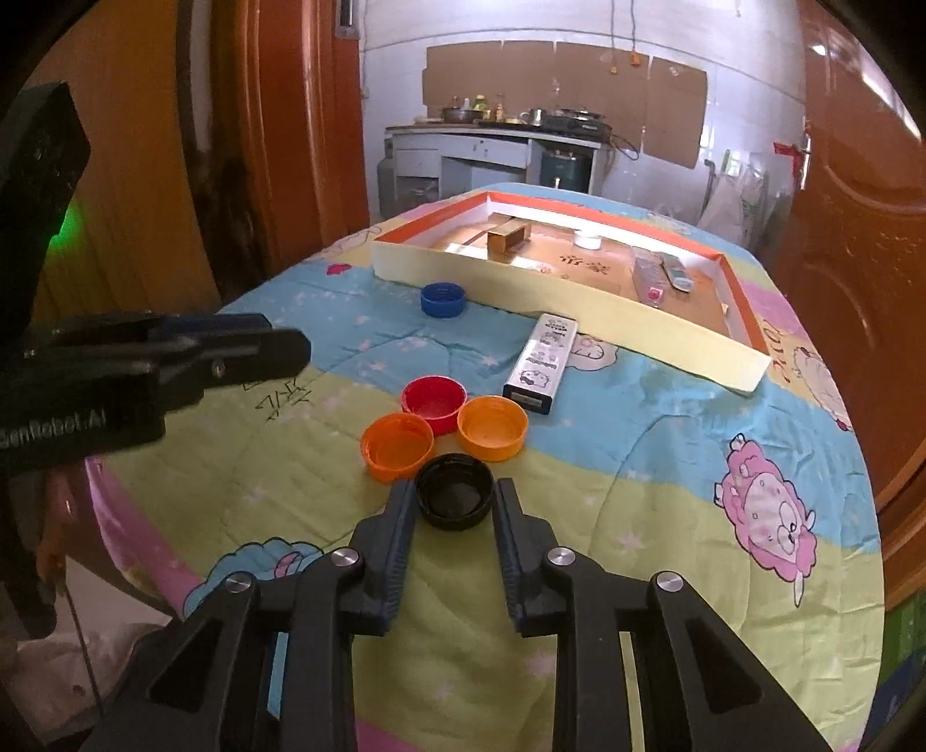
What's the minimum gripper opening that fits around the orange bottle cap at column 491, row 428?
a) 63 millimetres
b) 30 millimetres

b

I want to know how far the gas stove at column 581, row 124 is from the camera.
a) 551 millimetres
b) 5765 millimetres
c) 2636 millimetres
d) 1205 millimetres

d

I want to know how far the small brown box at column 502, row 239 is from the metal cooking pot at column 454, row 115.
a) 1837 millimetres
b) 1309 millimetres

a

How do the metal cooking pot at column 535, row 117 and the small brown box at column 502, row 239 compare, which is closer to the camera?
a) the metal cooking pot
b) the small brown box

b

